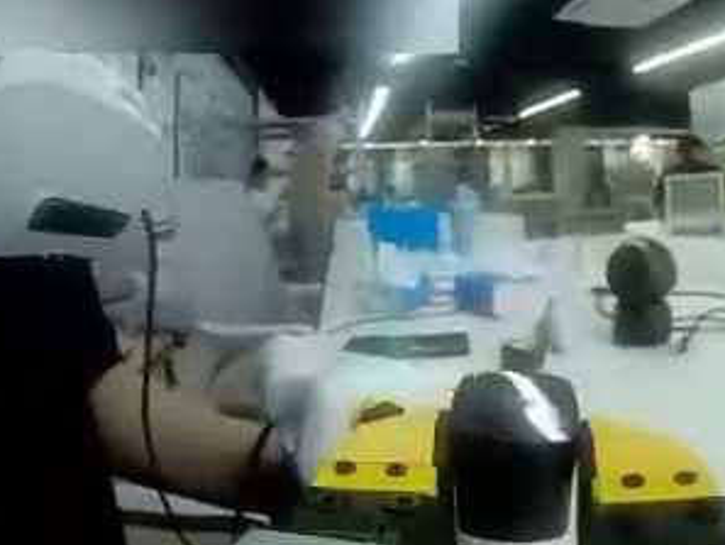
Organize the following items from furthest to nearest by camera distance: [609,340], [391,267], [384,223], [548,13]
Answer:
[548,13]
[384,223]
[391,267]
[609,340]

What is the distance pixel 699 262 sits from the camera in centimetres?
98.0

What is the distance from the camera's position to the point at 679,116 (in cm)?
416.5

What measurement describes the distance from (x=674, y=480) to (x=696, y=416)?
39.4cm

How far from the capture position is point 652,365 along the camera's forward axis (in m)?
0.508

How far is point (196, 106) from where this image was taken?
3460 millimetres

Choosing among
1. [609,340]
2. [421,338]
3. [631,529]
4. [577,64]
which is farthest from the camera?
[577,64]

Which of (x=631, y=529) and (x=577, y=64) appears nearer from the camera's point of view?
(x=631, y=529)

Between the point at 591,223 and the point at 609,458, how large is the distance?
5.178m

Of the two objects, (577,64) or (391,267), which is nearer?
(391,267)

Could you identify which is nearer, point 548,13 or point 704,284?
point 704,284

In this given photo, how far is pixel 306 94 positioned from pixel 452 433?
5.365 meters

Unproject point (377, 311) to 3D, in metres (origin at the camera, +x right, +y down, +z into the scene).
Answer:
(0.024, 0.067, 0.900)

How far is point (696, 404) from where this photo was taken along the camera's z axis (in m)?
0.396

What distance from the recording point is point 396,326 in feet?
2.620

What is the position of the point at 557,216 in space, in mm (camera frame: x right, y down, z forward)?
(1948, -546, 4887)

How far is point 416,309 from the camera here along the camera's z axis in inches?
35.43

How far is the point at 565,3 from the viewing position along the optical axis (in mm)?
3237

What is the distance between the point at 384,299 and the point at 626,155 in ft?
14.863

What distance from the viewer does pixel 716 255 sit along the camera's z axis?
101.8 cm

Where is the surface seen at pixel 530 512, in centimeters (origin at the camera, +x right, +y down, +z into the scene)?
(3.2, 5.3, 10.0)

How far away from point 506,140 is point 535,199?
681 mm
